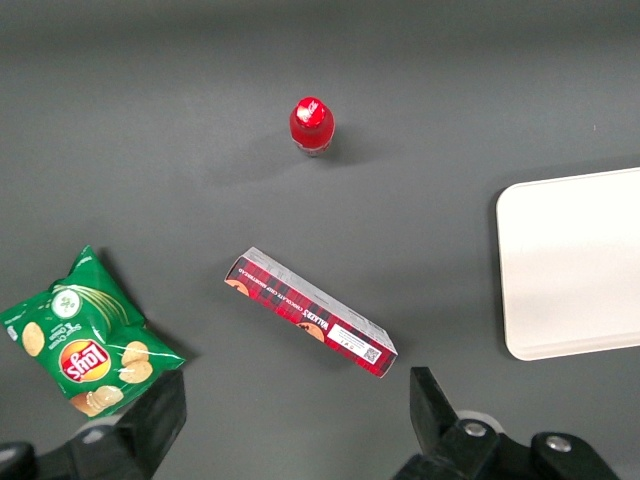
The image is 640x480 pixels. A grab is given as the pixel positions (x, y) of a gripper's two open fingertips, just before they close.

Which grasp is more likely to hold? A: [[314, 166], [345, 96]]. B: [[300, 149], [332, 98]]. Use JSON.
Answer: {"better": "B", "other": "slips"}

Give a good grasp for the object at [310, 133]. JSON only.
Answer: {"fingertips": [[281, 127], [340, 120]]}

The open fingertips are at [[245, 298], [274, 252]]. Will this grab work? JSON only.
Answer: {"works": false, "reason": "off_balance"}

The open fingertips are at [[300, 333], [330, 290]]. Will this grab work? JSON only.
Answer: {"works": true}

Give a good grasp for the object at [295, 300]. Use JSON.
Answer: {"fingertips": [[290, 330], [335, 291]]}

